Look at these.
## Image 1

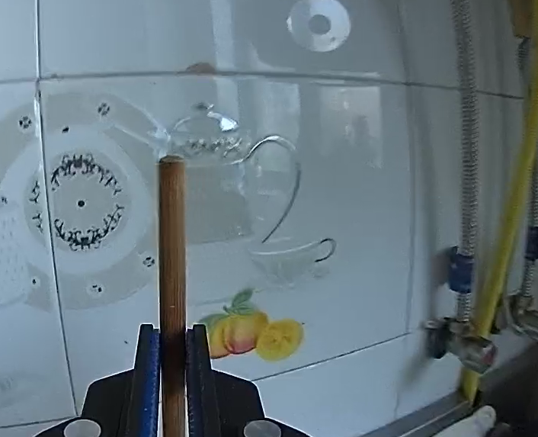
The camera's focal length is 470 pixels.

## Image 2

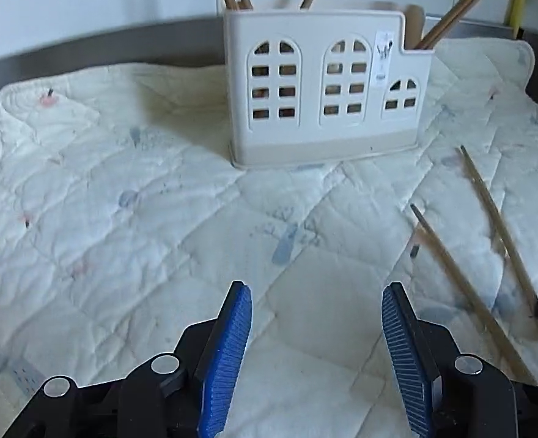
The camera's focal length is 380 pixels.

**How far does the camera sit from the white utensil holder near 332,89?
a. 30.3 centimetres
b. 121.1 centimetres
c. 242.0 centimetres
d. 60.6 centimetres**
a. 30.3 centimetres

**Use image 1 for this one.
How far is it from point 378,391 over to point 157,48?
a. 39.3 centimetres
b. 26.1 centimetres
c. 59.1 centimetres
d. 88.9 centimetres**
a. 39.3 centimetres

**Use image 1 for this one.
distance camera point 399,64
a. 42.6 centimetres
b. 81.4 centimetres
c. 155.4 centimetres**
a. 42.6 centimetres

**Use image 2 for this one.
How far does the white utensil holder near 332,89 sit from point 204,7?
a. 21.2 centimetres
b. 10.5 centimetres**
a. 21.2 centimetres

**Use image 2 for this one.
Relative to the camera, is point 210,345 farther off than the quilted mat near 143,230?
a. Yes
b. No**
b. No

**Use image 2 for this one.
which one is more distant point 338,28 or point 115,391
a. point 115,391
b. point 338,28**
b. point 338,28

